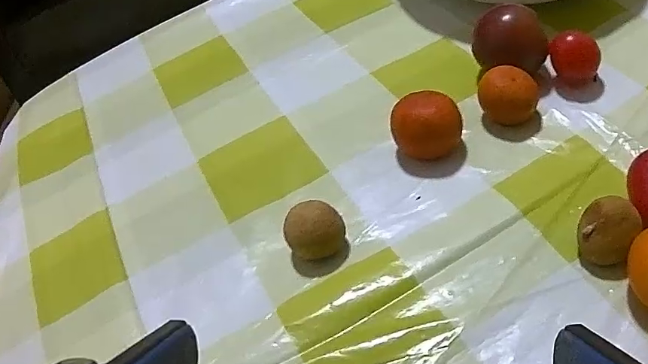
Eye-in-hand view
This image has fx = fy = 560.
If you rotated this photo by 180 degrees, would the small red tomato near [575, 56] be the higher of the two, compared with the brown longan?
=> no
Which would survive longer if the image were gradually cropped from the left: the small red tomato near [575, 56] or the brown longan?
=> the small red tomato
If you were moving the dark plum instead, would you move it right or left, as the camera sees it, to put it dead centre?
=> left
To approach the small red tomato near [575, 56], should a gripper at the image's centre head left or right in the picture?
=> right
If the brown longan were packed so it is in the same image column as the dark plum, would that mean pushing it left?
=> no
